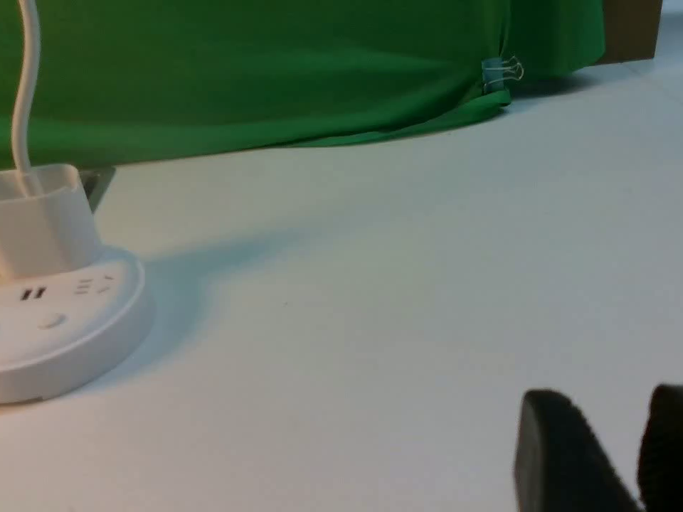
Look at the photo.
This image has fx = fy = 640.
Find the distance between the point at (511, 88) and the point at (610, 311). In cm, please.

The real-world distance between the point at (511, 88) and the point at (610, 311) is approximately 43.3 cm.

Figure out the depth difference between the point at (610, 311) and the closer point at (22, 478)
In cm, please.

The extra depth of the point at (610, 311) over the point at (22, 478) is 5.6 cm.

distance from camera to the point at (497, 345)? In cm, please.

The range from the camera to the point at (497, 345) is 36.7 cm.

